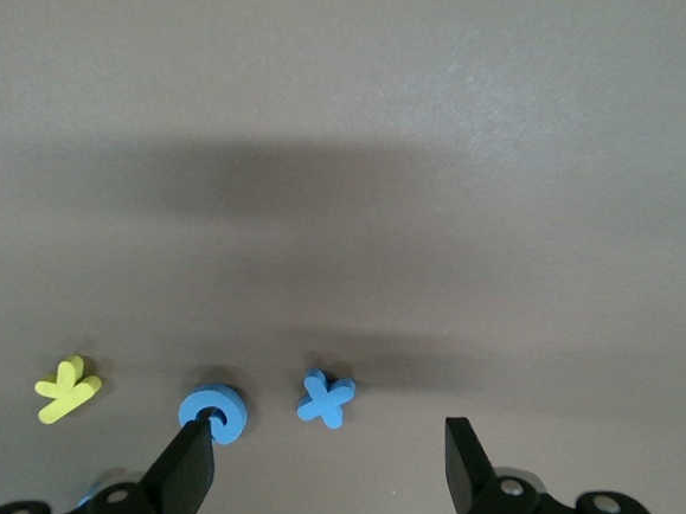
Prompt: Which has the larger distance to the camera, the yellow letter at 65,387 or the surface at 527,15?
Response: The yellow letter at 65,387 is more distant.

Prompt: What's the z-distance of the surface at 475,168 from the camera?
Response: The depth is 192 mm.

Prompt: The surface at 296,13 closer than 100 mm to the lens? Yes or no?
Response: No

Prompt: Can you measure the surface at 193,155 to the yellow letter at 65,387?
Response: Looks like 130 mm.

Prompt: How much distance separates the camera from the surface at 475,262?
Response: 201 mm from the camera.

